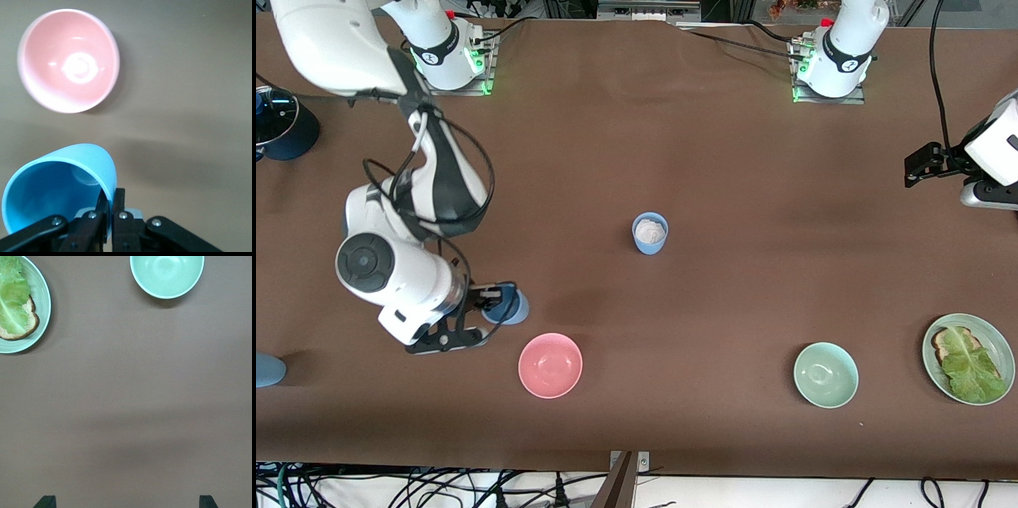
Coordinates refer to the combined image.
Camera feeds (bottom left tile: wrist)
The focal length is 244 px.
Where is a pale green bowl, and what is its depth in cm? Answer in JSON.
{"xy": [166, 275], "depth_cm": 48.7}
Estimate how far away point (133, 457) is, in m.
0.57
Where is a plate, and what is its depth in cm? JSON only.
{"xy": [44, 300], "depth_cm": 49.6}
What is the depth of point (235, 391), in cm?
54.1
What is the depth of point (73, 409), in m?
0.55
